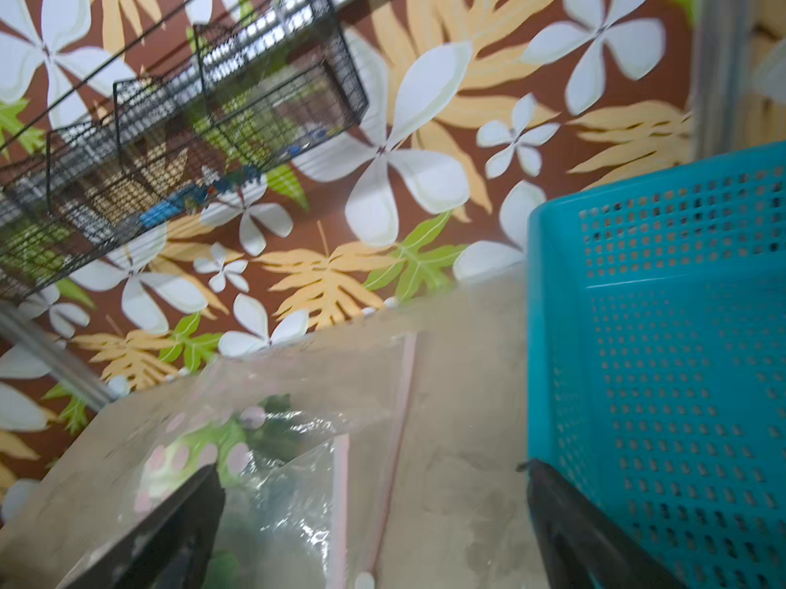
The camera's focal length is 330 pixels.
Query: Moving forward 230 mm along where it's aimed, does the hand stay short of the blue basket at [667, 358]?
Result: No.
Query: In order to align with the blue basket at [667, 358], should the arm translate left or right?
Result: right
